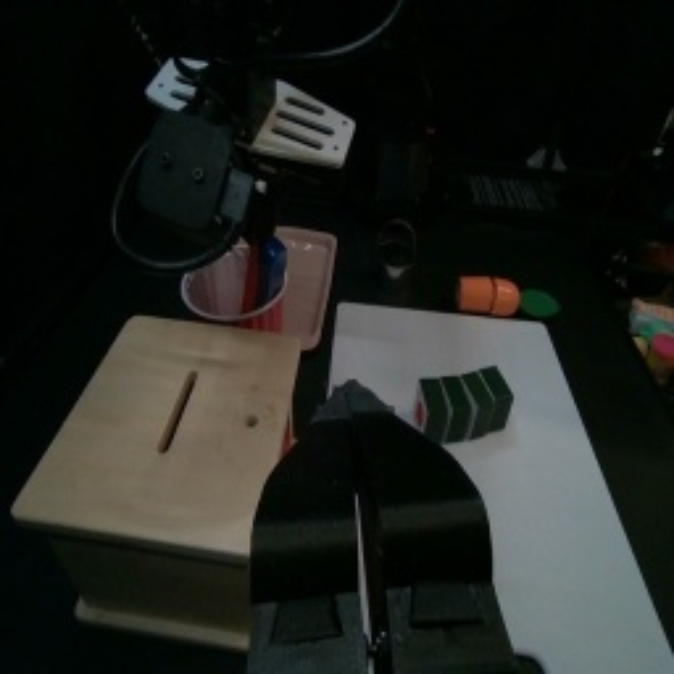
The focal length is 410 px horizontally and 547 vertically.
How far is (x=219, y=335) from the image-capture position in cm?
32.7

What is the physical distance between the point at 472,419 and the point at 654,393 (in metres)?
0.25

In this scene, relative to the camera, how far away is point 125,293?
56.9 centimetres

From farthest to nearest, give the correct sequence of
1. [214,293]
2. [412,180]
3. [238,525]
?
[412,180], [214,293], [238,525]

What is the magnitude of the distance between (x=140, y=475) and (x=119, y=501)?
1.6 centimetres

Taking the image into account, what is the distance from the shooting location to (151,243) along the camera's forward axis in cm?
65.8

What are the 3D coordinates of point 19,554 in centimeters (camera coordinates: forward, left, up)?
(33.4, 26.5, -13.4)

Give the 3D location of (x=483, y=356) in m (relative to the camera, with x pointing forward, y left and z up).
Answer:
(0.506, -0.180, -0.016)

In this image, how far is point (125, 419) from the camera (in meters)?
0.27

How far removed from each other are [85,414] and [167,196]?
4.91 inches

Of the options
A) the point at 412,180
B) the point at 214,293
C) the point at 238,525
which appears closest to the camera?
the point at 238,525

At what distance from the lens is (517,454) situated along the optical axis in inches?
16.40

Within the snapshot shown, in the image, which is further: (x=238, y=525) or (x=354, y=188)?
(x=354, y=188)

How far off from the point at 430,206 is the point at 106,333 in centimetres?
54.7

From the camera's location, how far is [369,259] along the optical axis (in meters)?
0.64

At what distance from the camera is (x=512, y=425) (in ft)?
1.45

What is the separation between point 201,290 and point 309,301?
0.559 ft

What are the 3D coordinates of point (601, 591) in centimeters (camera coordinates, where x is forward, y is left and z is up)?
(33.2, -21.7, -15.6)

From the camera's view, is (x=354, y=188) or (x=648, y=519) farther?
(x=354, y=188)

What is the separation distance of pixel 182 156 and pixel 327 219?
1.585 ft

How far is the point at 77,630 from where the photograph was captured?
298 millimetres

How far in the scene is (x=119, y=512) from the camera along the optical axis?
23.1 centimetres

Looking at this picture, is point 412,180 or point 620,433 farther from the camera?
point 412,180
